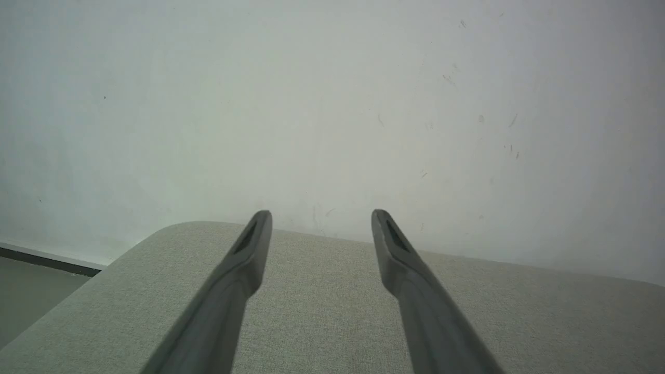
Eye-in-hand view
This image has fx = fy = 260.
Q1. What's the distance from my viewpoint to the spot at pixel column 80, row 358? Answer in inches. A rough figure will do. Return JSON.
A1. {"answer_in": 10}

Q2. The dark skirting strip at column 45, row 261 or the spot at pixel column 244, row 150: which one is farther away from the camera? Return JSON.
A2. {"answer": "dark skirting strip at column 45, row 261"}

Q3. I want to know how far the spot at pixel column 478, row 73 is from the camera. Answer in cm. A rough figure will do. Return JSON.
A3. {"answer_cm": 49}

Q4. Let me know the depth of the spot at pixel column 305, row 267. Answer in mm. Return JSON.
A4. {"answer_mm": 402}

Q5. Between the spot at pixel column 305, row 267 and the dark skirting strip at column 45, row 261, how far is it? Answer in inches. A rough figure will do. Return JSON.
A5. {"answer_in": 42}

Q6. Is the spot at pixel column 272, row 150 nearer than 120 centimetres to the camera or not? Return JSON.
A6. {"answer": true}

